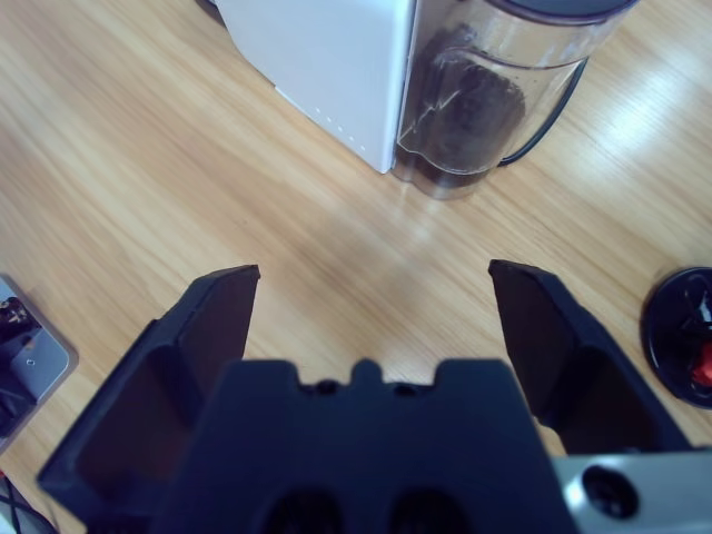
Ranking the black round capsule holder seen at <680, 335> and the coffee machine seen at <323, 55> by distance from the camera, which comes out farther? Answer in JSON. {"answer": "black round capsule holder"}
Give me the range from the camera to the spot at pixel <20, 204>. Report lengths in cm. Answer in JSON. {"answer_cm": 27.2}
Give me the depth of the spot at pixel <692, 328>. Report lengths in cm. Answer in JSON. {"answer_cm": 24.8}
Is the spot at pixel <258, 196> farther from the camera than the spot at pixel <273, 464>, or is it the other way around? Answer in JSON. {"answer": "spot at pixel <258, 196>"}
